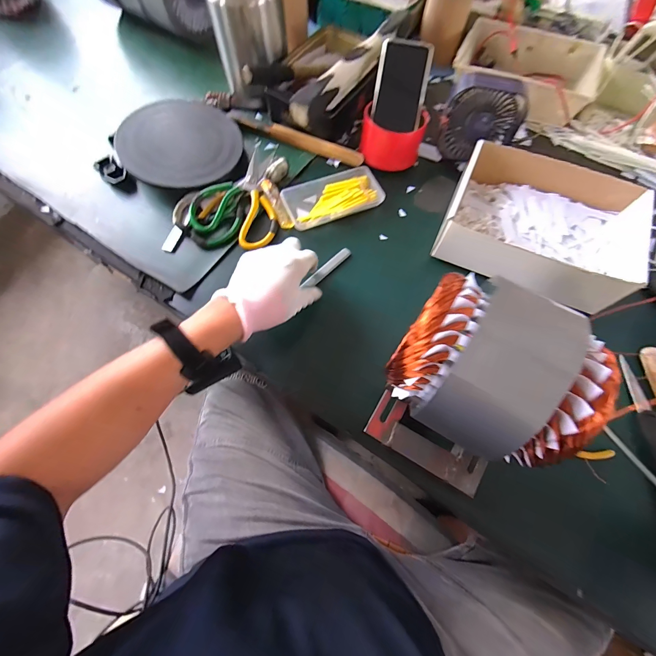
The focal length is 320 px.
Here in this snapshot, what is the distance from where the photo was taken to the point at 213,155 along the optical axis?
1.759 ft

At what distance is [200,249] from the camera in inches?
19.32

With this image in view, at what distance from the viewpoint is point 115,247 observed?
490mm

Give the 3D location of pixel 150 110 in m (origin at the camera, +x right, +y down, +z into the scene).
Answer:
(-0.301, -0.368, 0.541)

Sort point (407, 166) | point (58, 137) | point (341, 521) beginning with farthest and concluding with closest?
point (58, 137) > point (407, 166) > point (341, 521)

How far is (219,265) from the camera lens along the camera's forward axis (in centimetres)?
48.5

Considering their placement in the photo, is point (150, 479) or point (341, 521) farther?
point (150, 479)

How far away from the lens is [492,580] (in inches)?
19.06

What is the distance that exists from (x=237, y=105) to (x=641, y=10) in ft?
2.415

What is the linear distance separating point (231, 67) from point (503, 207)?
550 mm

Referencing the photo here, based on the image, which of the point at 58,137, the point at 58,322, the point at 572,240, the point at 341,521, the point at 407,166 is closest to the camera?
the point at 572,240

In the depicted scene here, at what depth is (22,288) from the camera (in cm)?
134.9

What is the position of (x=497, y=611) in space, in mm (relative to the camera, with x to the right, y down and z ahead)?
(240, 401, 452)

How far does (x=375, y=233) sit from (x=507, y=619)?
58.5 cm

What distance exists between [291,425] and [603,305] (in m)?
0.498

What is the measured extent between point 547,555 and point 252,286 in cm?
52.9

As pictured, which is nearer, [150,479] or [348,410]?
[348,410]

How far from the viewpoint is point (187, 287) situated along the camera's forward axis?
46.5 centimetres

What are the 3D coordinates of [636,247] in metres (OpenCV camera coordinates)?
(0.396, -0.104, 0.410)

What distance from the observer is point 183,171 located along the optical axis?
52.5 centimetres

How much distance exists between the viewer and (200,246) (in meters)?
0.492

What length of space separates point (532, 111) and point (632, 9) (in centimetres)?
23.1

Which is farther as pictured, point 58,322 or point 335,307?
point 58,322
